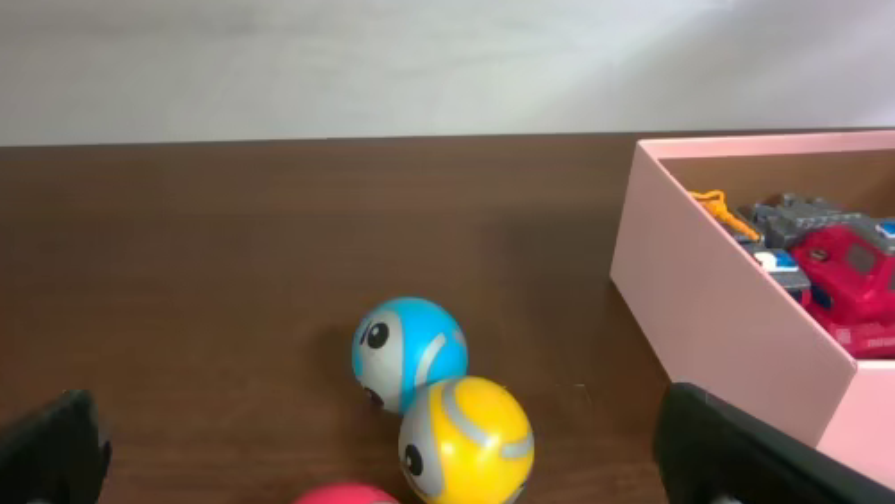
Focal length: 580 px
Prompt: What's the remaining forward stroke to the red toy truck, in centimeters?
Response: 17.9

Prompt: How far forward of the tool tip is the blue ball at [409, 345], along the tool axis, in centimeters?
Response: 15.1

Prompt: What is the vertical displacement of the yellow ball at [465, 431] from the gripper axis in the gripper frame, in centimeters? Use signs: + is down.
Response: 10.9

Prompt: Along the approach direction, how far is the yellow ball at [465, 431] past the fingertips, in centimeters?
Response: 9.9

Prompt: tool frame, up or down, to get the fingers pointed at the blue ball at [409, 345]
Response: down

